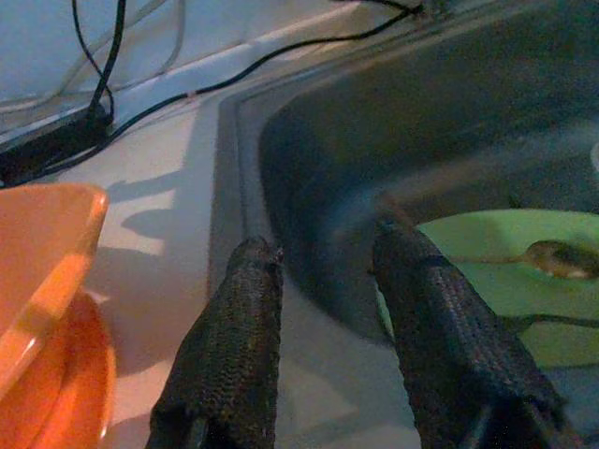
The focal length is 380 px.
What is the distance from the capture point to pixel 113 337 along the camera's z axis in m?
0.185

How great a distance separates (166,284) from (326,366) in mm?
110

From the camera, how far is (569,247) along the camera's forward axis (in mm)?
336

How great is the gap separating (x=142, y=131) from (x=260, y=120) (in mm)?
160

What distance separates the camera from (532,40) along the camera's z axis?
41.4cm

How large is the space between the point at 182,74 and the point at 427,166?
324mm

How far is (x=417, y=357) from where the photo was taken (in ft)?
0.230

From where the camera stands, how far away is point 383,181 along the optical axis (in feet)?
1.542

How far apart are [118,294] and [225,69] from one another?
34.1 cm

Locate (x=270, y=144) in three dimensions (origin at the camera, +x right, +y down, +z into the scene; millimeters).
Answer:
(-30, -75, 347)

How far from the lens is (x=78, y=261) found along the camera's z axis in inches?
4.40

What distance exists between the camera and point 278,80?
42.2cm

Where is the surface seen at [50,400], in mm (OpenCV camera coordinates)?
(-101, 70, 150)

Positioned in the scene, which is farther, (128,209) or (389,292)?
(128,209)

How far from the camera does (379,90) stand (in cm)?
41.5

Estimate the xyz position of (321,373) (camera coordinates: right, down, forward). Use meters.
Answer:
(0.007, 0.053, 0.134)

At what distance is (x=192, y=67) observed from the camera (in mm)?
454

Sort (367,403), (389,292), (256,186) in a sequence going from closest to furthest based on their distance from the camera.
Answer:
(389,292)
(367,403)
(256,186)

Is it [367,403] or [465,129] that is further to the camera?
[465,129]

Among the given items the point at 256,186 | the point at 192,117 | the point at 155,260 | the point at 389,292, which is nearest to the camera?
the point at 389,292

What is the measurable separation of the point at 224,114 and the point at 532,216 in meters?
0.331

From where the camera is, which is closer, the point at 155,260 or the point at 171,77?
the point at 155,260

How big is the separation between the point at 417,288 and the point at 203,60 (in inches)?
18.13
